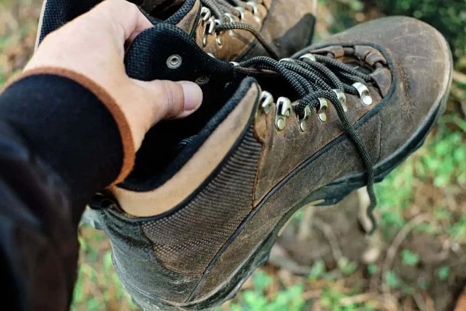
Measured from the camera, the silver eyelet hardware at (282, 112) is 0.435 m away.
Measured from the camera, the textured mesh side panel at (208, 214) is 0.408 m away.
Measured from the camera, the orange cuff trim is 0.344 m away.
